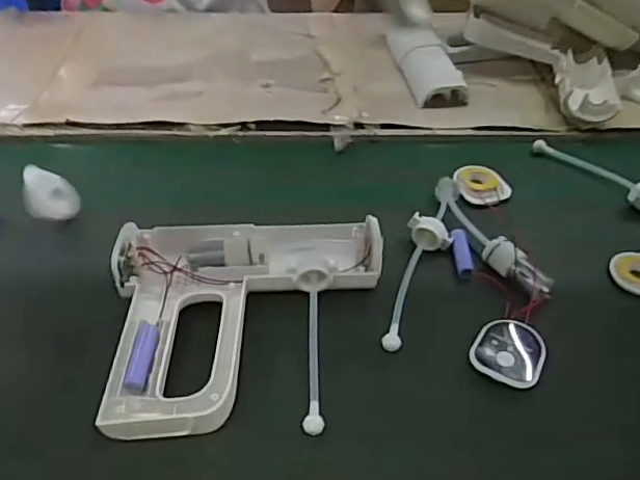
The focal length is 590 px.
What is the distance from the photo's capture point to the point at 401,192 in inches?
22.70

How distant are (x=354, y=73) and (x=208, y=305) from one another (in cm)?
42.5

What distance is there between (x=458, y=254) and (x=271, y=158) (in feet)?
0.728

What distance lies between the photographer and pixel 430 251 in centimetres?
52.7

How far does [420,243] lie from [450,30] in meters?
0.424

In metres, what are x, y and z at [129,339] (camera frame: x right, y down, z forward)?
(-0.139, 0.072, 0.428)

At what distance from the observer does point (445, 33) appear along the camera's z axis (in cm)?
82.1

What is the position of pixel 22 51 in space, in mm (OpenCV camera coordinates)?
(-410, -260, 808)

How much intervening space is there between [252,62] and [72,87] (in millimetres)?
234

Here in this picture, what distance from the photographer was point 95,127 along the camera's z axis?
26.19 inches

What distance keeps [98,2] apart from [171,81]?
0.284 meters

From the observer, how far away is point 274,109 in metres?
0.702

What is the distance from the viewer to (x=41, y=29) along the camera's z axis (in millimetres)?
859

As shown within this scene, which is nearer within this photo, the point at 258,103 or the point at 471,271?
the point at 471,271

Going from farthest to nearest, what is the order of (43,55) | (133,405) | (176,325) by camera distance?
1. (43,55)
2. (176,325)
3. (133,405)

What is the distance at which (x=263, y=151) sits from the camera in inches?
24.52

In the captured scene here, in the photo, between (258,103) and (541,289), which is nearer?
(541,289)

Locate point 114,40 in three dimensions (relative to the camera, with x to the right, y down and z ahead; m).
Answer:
(-0.294, -0.287, 0.840)

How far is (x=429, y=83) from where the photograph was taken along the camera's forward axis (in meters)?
0.717

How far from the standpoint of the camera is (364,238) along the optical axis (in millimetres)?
501

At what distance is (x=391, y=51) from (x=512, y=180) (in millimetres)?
296

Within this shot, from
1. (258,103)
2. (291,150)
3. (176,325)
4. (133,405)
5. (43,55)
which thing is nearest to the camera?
(133,405)

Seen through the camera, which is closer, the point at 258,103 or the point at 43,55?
the point at 258,103
